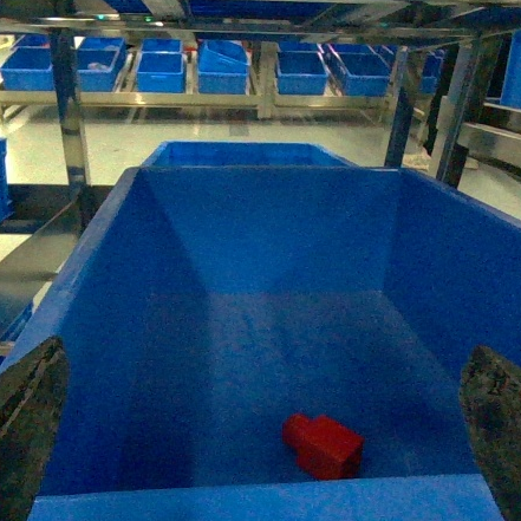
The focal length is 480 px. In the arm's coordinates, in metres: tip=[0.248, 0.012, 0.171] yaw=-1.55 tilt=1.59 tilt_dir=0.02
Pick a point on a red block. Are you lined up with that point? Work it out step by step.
Red block: pixel (321, 444)
Where the gripper would land if it went straight down: below the image
Offset right in the image ≈ 0.067 m
Offset up in the image ≈ 0.153 m
Image right, in the arm's axes = (cos(yaw), sin(yaw)) = (cos(-1.55), sin(-1.55)) = (0.021, -1.000)
Image up, in the arm's axes = (-sin(yaw), cos(yaw)) = (1.000, 0.021)
Move = offset right × image right + offset up × image up = 0.067 × (0.021, -1.000) + 0.153 × (1.000, 0.021) = (0.154, -0.064) m
Goal = tip + move = (0.248, 0.012) + (0.154, -0.064) = (0.402, -0.052) m
Length of the move = √(0.154² + (-0.064)²) = 0.167 m
Lined up (within 0.02 m)? 0.167 ≥ 0.02, so no
